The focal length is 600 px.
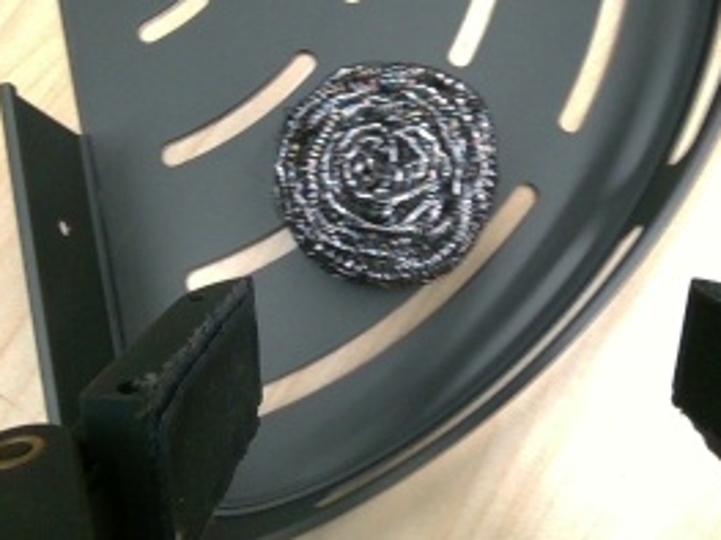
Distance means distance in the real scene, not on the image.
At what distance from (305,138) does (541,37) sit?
0.090 metres

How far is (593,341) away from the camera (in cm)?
17.3

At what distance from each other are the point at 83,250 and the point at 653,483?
18.0 cm

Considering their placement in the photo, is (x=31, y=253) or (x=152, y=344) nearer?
(x=152, y=344)

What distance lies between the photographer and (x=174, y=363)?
7.5cm

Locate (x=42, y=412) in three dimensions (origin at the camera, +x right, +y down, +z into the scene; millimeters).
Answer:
(-95, 43, 186)

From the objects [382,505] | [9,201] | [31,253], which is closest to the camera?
[31,253]

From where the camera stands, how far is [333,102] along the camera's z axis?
150 millimetres

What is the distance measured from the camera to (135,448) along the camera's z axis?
68mm

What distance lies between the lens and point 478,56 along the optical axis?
18.8cm

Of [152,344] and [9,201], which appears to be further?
[9,201]

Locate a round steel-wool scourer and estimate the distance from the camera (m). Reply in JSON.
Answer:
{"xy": [387, 171], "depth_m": 0.142}

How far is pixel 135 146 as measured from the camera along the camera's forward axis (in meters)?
0.193

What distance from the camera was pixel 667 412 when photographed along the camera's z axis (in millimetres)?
169

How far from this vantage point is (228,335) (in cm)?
8.9

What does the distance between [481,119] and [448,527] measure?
11.5 cm

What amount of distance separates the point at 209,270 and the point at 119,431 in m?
0.122

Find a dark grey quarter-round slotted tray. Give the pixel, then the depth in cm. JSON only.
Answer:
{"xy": [601, 31], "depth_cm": 18.5}

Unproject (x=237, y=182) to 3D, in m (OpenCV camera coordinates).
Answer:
(-0.038, -0.027, 0.190)
